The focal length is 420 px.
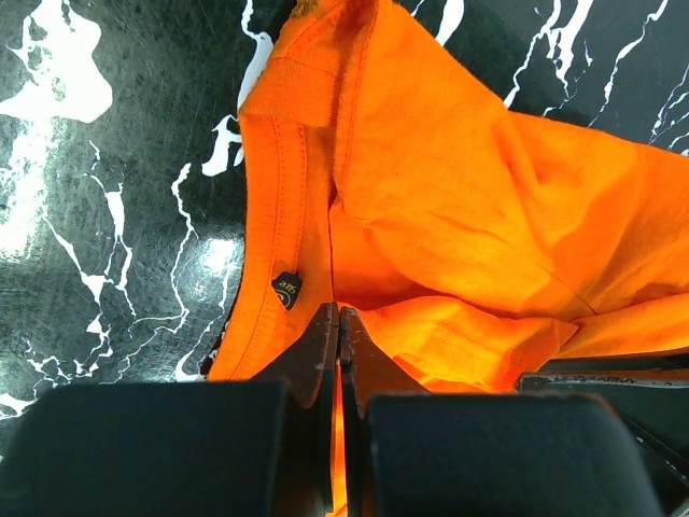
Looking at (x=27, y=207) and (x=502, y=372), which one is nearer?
(x=27, y=207)

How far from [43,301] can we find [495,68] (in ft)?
0.652

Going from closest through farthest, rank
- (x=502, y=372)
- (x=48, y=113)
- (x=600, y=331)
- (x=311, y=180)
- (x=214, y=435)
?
(x=214, y=435) < (x=48, y=113) < (x=311, y=180) < (x=502, y=372) < (x=600, y=331)

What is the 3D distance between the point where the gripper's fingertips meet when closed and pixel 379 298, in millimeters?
48

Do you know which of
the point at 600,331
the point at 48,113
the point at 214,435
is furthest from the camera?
the point at 600,331

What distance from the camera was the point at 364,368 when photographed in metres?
0.088

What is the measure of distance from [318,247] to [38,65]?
10.7cm

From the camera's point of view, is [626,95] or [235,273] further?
[626,95]

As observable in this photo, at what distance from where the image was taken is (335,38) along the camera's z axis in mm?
132

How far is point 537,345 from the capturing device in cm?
23.8

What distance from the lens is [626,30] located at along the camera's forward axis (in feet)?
0.597

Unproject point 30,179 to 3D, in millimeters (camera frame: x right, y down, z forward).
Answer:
(-103, -27, 136)

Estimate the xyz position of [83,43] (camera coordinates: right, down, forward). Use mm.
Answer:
(-79, -66, 124)

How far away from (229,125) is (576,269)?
19.3cm

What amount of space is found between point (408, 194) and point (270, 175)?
0.052 m

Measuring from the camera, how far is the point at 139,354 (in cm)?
17.9

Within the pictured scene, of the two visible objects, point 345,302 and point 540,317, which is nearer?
point 345,302

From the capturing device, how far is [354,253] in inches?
7.06

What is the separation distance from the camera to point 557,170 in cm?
18.4

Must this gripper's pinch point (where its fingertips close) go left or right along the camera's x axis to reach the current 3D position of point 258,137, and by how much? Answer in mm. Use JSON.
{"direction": "left", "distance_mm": 30}

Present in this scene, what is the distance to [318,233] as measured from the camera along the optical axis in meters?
0.170

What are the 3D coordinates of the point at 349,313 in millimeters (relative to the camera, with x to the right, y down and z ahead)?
(1, 16, 133)

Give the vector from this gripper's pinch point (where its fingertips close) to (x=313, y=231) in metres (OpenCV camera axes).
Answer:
(-0.011, -0.032, 0.021)

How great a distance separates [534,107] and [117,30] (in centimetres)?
16.4

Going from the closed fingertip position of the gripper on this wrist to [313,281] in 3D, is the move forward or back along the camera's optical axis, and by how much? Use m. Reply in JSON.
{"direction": "forward", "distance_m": 0.028}

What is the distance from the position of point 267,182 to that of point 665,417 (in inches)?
7.69

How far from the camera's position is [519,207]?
186 mm
